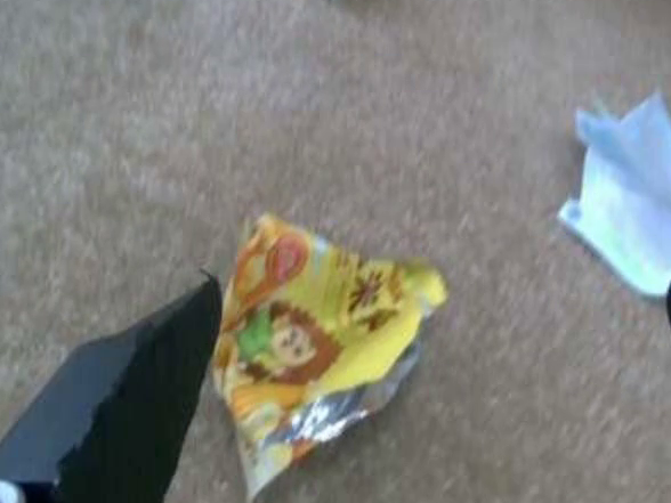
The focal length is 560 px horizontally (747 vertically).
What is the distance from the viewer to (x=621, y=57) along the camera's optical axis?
1.618ft

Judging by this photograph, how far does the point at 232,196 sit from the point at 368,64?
14.6 cm

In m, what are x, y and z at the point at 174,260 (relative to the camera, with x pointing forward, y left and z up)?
(0.273, 0.076, -0.004)

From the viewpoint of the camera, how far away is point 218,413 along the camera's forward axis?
233 mm

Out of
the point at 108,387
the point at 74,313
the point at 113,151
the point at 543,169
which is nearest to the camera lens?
the point at 108,387

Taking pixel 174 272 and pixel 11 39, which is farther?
pixel 11 39

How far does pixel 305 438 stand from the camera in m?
0.219

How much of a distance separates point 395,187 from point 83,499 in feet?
0.880

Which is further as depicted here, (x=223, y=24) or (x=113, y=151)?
(x=223, y=24)

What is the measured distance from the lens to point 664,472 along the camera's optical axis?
252 mm

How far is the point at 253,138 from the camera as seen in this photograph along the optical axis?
0.332 m

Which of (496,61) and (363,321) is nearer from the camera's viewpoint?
(363,321)

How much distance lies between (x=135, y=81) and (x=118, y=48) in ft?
0.086

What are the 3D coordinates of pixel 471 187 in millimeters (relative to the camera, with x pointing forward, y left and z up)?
(346, -87, 30)

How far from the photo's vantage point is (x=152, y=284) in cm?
26.4

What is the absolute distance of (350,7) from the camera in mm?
437

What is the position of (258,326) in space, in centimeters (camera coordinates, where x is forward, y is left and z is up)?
(23.4, 3.1, -2.4)

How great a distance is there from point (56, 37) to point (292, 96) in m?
0.137

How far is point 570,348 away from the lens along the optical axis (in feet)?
0.938

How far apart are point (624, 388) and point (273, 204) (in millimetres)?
205

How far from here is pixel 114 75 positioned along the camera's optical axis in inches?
13.33

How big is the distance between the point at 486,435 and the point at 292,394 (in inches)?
3.67

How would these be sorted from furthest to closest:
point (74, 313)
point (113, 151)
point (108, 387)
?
point (113, 151), point (74, 313), point (108, 387)
